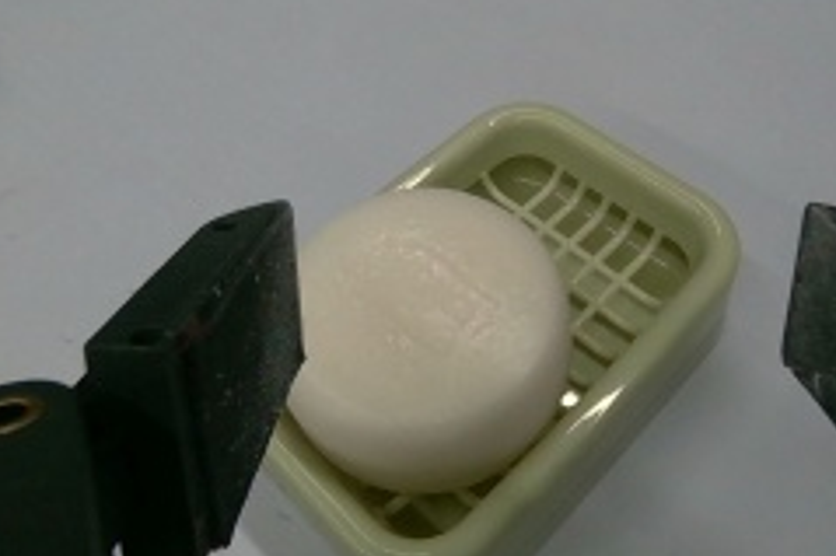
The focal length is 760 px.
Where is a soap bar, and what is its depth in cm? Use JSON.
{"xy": [428, 389], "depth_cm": 14.9}
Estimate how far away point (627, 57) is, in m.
0.278
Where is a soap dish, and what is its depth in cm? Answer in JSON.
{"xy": [638, 236], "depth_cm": 21.1}
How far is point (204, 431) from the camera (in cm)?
7.1
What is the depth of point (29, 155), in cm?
26.9
